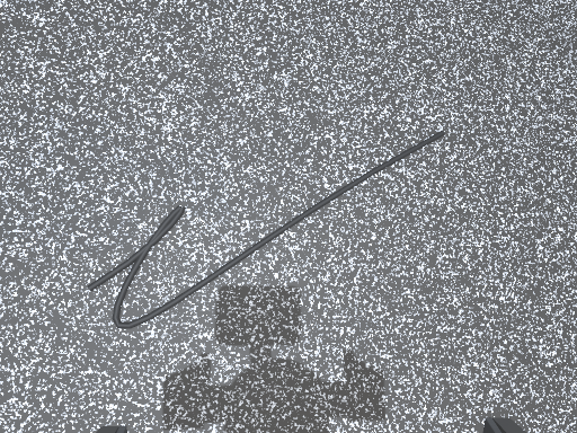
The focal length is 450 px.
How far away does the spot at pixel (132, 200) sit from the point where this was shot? 0.370 m
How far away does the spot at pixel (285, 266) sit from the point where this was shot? 0.380 m
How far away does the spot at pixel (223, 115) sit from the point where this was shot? 0.399 m
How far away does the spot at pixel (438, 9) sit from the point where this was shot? 0.462 m
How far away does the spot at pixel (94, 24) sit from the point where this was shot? 0.397 m
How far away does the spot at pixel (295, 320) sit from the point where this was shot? 0.372 m
